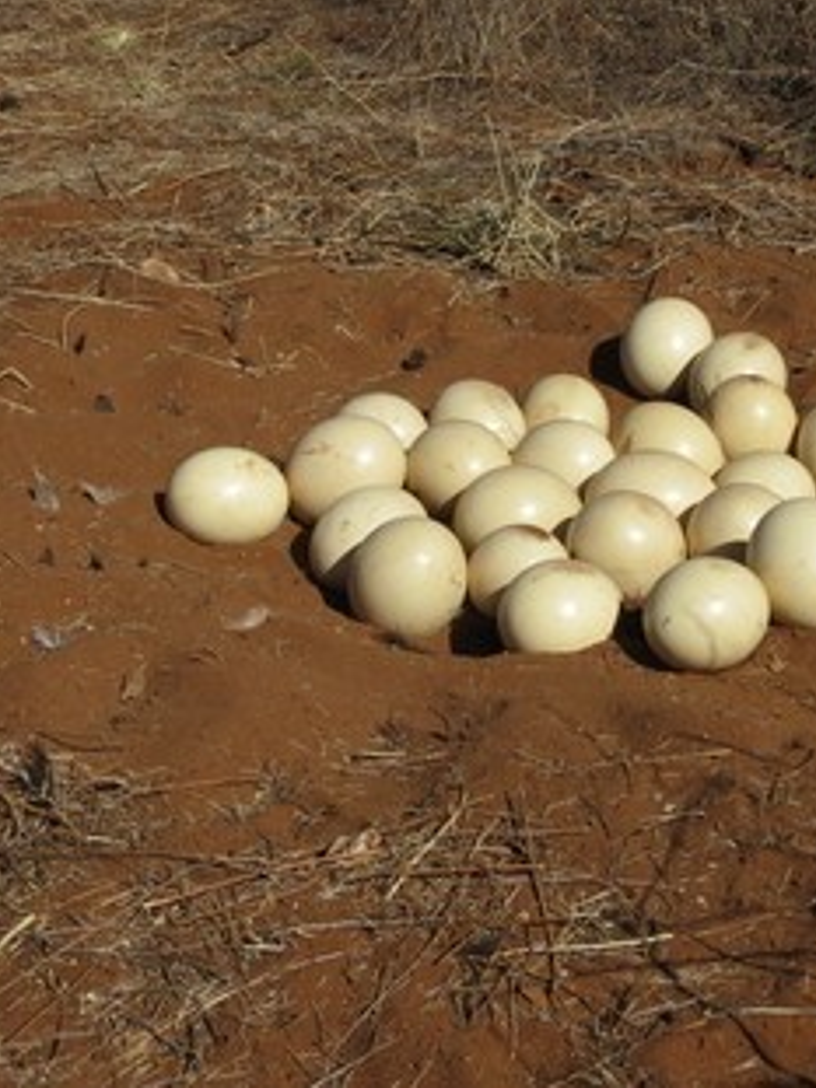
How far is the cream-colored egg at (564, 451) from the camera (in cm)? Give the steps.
Edges: (529, 431), (604, 468)
Actual span ≈ 18.3 cm
Span in the image = √((604 − 529)² + (468 − 431)²) = 84 px
Focal length ≈ 2030 px
Depth = focal length × actual span / span in the image = 2030 × 18.3 / 84 = 442.2 cm
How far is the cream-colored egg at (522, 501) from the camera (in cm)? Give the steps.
Edges: (448, 523), (578, 497)
Actual span ≈ 27.4 cm
Span in the image = √((578 − 448)² + (523 − 497)²) = 133 px
Depth = focal length × actual span / span in the image = 2030 × 27.4 / 133 = 418.2 cm
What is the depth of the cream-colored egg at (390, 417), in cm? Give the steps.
Edges: (353, 397), (422, 433)
Actual span ≈ 17.4 cm
Span in the image = √((422 − 353)² + (433 − 397)²) = 78 px
Depth = focal length × actual span / span in the image = 2030 × 17.4 / 78 = 452.8 cm
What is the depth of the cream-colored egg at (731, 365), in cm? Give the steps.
Edges: (685, 388), (785, 360)
Actual span ≈ 24.1 cm
Span in the image = √((785 − 685)² + (388 − 360)²) = 104 px
Depth = focal length × actual span / span in the image = 2030 × 24.1 / 104 = 470.4 cm
